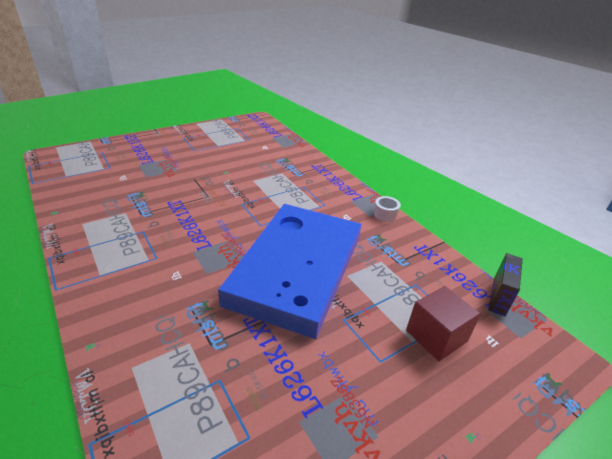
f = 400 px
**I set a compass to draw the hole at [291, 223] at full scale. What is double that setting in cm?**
2.6 cm

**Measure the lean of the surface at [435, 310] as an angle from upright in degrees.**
89 degrees

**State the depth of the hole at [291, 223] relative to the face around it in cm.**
0.7 cm

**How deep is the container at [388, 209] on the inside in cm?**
1.6 cm

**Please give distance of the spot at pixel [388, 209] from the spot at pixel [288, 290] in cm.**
18.4 cm

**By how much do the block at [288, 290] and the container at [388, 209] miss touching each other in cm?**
4.9 cm

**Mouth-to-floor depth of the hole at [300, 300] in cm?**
1.1 cm

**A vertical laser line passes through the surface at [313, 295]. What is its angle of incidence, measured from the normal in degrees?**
1 degree

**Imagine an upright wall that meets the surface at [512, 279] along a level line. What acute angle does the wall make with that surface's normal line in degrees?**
0 degrees

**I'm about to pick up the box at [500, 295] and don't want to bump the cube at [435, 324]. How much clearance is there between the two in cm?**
4.8 cm

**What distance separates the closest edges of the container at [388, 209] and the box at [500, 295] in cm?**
13.0 cm

